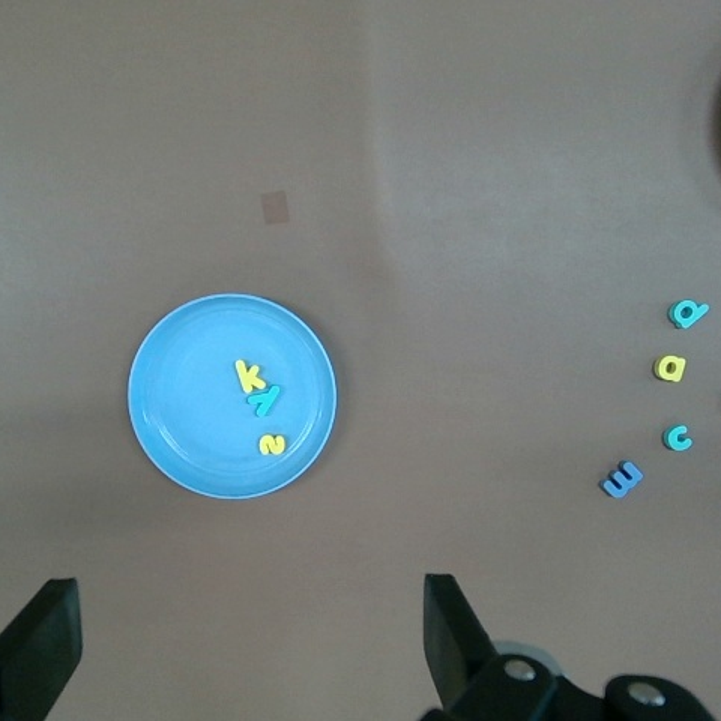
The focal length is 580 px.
How distant is the blue plate at column 229, row 442 from the gripper fingertips (metres)?
about 0.418 meters
Is the pointing axis of your fingers within 0.03 meters of the yellow letter at column 272, row 443? Write 1 for yes and 0 for no.
0
If the hand keeps moving straight where it points, how far until the fingertips are level with the yellow letter at column 272, row 443 (metres)?
about 0.408 meters
